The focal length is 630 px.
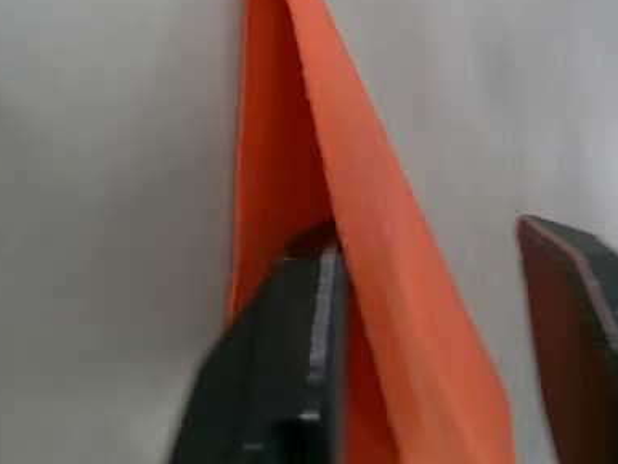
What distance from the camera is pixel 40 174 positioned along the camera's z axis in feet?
0.231

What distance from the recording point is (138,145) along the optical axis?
0.256 feet

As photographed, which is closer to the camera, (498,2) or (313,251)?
(313,251)

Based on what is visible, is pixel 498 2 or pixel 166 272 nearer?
pixel 166 272

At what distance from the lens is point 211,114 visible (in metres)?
0.085

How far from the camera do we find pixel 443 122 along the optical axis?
0.438 ft

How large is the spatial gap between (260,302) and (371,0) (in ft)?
0.192

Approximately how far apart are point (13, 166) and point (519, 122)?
0.126 metres

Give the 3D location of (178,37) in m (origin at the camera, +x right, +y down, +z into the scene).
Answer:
(-0.016, -0.024, 0.080)

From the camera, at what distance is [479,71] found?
0.142 meters

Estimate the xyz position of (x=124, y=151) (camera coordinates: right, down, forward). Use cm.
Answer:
(-2.1, -1.0, 7.7)

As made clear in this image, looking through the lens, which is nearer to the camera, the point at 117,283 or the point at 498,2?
the point at 117,283

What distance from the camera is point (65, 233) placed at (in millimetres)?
73

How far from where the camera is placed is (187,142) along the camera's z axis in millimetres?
83

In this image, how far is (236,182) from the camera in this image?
0.088 meters

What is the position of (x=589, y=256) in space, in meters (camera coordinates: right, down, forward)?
(0.035, 0.003, 0.076)

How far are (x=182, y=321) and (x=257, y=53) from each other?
0.124 feet

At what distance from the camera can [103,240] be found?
7.6 centimetres

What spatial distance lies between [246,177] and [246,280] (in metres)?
0.014

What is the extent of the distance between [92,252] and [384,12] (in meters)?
0.069

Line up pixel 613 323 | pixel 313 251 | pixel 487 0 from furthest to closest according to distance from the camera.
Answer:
1. pixel 487 0
2. pixel 313 251
3. pixel 613 323

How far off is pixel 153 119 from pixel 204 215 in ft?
0.047

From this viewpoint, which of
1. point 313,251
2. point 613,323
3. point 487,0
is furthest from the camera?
point 487,0
